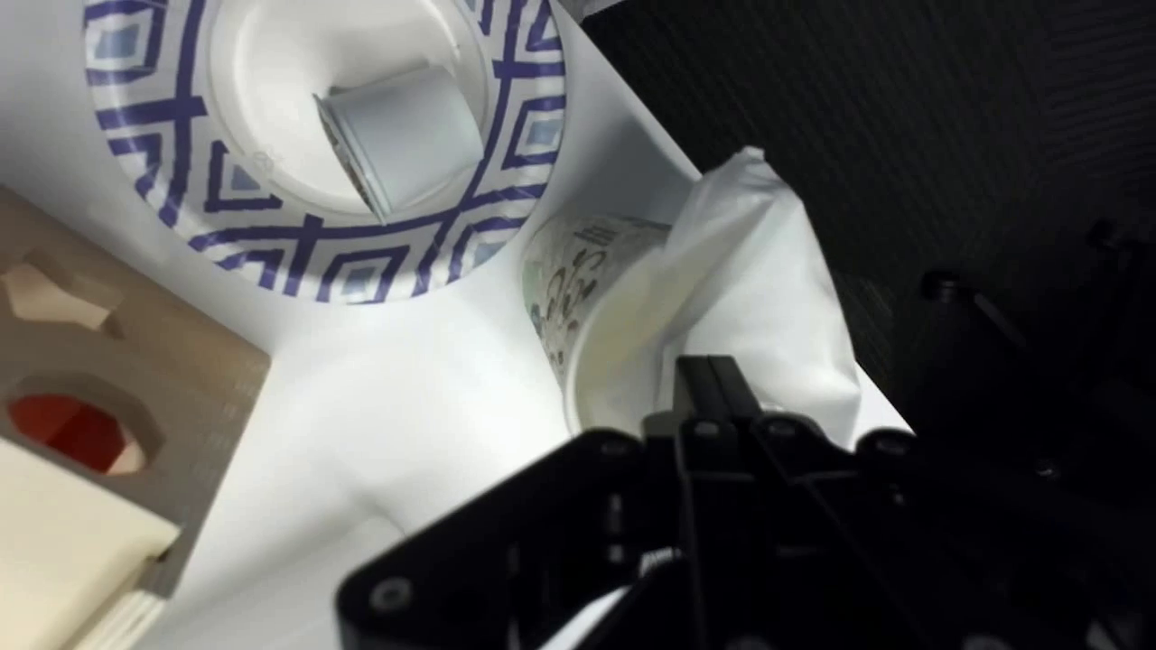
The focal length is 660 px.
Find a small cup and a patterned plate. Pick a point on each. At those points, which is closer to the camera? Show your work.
Small cup: at (399, 125), depth ≈ 22.2 cm
Patterned plate: at (322, 258), depth ≈ 24.6 cm
Compare the depths: 22.2 < 24.6
Closer: small cup
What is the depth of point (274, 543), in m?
0.315
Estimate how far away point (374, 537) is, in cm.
32.2
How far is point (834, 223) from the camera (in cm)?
124.0
